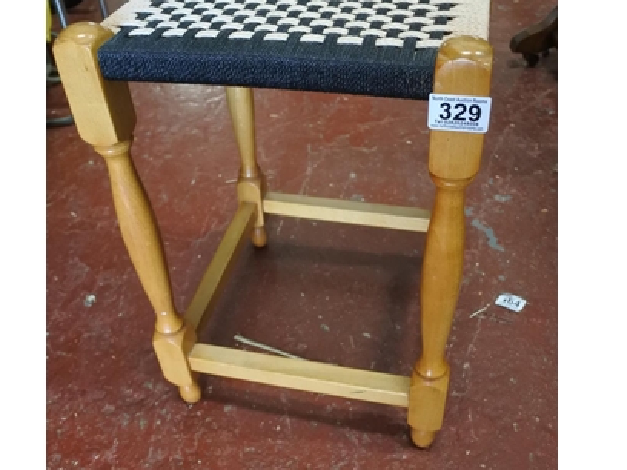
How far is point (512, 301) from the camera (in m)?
0.962
